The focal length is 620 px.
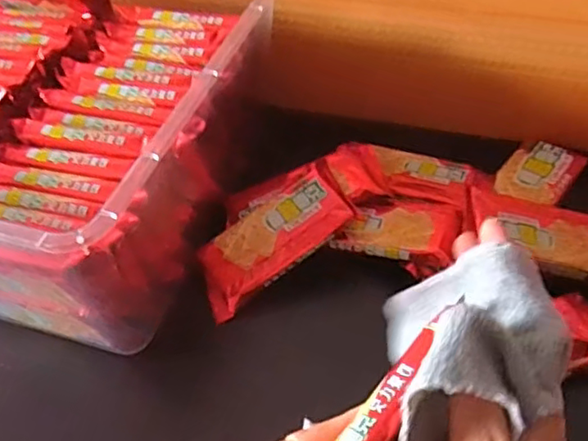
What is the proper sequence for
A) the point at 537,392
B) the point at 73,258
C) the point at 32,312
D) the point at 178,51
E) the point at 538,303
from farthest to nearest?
1. the point at 178,51
2. the point at 32,312
3. the point at 73,258
4. the point at 538,303
5. the point at 537,392

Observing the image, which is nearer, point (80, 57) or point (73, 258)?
point (73, 258)

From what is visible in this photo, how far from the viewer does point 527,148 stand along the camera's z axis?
492mm

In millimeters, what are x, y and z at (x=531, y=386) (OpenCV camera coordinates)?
(90, 63, 234)

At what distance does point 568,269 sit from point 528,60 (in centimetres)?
17.3

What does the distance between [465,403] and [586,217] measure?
0.785ft

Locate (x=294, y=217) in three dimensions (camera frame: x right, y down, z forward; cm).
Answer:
(0.0, -0.2, 42.7)

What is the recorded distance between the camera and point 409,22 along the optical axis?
19.10 inches

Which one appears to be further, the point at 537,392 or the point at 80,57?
the point at 80,57

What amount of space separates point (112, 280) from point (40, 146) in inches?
4.72

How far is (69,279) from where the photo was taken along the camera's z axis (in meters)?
0.33

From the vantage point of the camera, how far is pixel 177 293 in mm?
427

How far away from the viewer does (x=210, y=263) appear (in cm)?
42.9

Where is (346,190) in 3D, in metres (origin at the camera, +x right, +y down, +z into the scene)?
(0.037, -0.022, 0.444)

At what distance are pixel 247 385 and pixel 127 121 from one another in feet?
0.66

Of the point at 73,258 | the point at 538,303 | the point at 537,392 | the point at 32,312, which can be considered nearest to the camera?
the point at 537,392

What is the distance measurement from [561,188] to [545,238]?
2.86 inches

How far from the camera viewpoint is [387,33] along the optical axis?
493mm

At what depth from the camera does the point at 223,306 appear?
16.52 inches

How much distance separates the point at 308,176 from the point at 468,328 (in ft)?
0.74

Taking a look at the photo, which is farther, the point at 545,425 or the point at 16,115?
the point at 16,115

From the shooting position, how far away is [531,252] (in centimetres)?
39.6

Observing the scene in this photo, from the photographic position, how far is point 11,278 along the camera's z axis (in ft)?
1.16
